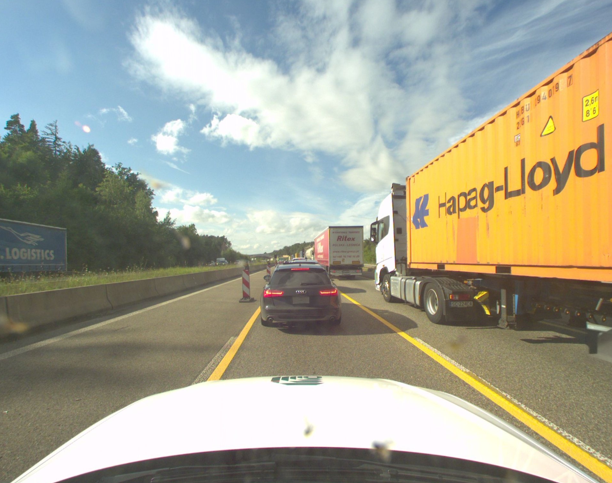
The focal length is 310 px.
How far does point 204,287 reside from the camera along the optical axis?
1752cm

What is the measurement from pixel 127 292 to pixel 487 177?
38.0ft

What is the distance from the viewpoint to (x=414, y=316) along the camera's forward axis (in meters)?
8.15

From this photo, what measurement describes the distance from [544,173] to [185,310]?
29.6 feet

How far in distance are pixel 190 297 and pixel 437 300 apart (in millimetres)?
9778

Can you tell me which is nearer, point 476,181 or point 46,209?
point 476,181

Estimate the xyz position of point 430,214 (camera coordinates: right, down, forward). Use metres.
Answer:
(2.95, -0.63, 7.65)

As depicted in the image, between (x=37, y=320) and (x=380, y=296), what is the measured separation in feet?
35.8

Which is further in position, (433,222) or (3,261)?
(3,261)

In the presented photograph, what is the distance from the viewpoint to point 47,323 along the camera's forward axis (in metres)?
7.10

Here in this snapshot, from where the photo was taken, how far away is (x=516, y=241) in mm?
4757

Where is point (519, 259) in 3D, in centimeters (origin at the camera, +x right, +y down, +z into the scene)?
(312, 28, 472)

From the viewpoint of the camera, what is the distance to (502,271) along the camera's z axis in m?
5.21

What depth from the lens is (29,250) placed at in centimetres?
1947

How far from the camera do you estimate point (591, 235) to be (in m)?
3.64

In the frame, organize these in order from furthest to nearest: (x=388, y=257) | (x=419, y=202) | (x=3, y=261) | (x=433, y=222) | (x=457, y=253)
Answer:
(x=3, y=261) → (x=388, y=257) → (x=419, y=202) → (x=433, y=222) → (x=457, y=253)

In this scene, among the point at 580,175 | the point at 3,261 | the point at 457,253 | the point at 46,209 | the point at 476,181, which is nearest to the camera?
the point at 580,175

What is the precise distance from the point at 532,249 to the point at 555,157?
3.93ft

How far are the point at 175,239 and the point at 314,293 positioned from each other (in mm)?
76708

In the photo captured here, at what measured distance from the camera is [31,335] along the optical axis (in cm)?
656

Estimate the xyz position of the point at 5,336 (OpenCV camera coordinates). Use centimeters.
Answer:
(-623, 194, 607)

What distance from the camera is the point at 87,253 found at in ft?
141
